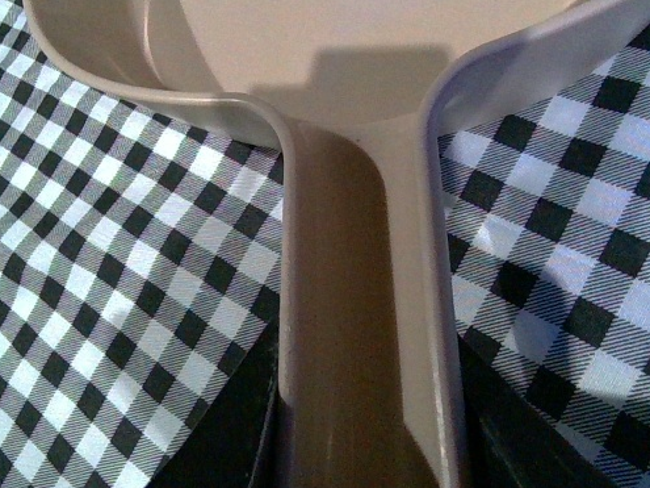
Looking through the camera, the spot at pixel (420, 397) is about 8.1 cm away.
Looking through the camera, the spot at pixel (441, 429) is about 7.5 cm away.
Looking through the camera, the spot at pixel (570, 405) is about 13.3 cm away.
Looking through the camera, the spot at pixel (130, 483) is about 16.7 cm away.
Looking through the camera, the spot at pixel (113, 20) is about 18.8 cm away.
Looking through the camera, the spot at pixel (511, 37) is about 9.3 cm away.
